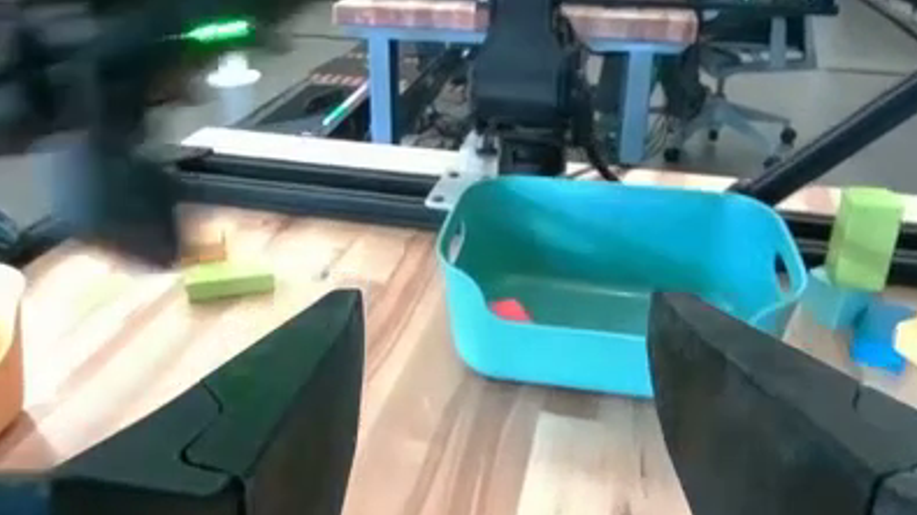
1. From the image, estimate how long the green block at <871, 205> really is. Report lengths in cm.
about 6.7 cm
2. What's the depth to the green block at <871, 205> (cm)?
about 47.2 cm
